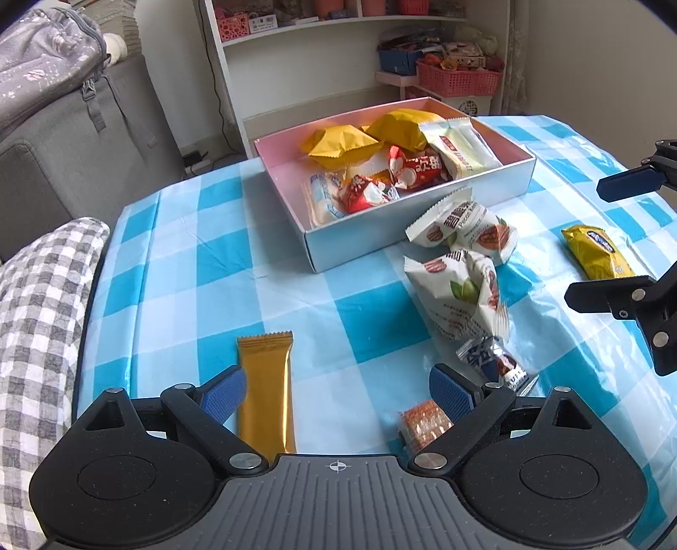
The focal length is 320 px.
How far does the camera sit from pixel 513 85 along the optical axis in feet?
2.88

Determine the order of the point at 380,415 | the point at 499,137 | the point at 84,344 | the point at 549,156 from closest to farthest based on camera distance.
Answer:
1. the point at 380,415
2. the point at 84,344
3. the point at 499,137
4. the point at 549,156

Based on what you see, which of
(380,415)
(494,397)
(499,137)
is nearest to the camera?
(494,397)

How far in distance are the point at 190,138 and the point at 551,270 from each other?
1.22 metres

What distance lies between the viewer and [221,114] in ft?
3.17

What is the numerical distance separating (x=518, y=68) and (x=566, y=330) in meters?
1.18

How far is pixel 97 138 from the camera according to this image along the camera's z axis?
0.38 metres

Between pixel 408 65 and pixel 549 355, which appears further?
pixel 408 65

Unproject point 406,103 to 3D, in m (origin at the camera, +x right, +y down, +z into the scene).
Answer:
(0.091, -0.257, 0.368)

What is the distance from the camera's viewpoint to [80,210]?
1.050ft

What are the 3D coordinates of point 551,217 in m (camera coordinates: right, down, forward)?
(0.222, -0.079, 0.270)

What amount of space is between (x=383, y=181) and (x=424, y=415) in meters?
0.22

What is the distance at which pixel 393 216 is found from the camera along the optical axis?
9.59 inches

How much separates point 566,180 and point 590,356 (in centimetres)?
25.6

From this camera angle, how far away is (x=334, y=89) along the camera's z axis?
3.726ft

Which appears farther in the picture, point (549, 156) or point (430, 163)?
point (549, 156)

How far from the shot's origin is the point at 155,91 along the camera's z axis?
0.77 m

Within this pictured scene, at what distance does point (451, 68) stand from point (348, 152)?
90.1 cm

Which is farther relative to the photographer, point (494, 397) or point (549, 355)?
point (549, 355)

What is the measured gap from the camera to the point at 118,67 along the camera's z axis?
46.1cm

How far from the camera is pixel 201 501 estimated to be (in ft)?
0.14

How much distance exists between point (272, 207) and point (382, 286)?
0.15 metres

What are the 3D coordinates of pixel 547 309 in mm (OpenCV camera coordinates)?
(162, 13, 208)
